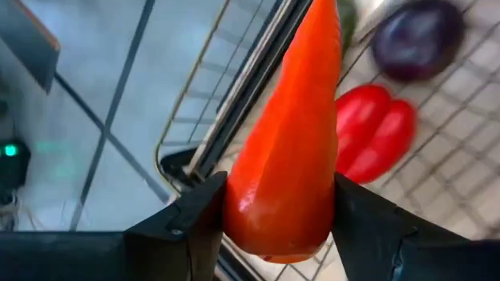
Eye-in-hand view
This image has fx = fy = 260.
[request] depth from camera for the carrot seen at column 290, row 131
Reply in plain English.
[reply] Relative to the camera, the carrot seen at column 290, row 131 sits at a depth of 8.8cm.
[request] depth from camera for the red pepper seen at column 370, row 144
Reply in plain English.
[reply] Relative to the camera, the red pepper seen at column 370, row 144 sits at a depth of 21.0cm.
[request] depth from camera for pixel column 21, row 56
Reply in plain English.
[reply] Relative to the camera, pixel column 21, row 56 sits at a depth of 227.3cm.
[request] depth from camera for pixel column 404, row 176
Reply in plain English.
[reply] Relative to the camera, pixel column 404, row 176 sits at a depth of 25.8cm.
